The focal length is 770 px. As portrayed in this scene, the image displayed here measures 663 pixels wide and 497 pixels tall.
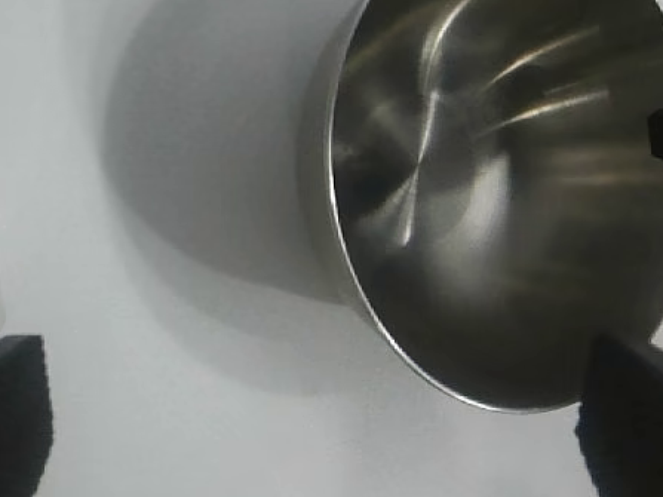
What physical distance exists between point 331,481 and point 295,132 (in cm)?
18.6

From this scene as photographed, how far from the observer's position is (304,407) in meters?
0.403

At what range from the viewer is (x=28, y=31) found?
31.7 cm

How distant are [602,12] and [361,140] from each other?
0.125 meters

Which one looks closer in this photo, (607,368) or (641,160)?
(607,368)

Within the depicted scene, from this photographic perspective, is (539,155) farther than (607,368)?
Yes

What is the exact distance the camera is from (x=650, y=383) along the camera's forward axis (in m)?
0.103

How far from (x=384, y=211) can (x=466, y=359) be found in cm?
8.8

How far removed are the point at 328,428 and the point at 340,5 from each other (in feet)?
0.725

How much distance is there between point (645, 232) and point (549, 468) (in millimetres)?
193

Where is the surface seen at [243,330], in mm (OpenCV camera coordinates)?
(-43, 40, 381)

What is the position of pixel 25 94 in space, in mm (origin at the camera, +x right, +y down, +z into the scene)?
(-128, -65, 319)

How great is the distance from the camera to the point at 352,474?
0.421m

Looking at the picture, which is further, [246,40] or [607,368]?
[246,40]

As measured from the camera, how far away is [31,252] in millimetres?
326

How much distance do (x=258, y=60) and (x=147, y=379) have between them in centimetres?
16.1

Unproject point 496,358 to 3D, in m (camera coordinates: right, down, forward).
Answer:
(0.075, 0.049, 0.350)

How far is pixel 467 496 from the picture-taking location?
0.463 metres

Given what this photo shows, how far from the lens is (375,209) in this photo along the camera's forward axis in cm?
38.8

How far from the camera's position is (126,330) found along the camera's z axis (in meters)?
0.350

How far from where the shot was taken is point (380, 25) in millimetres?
346
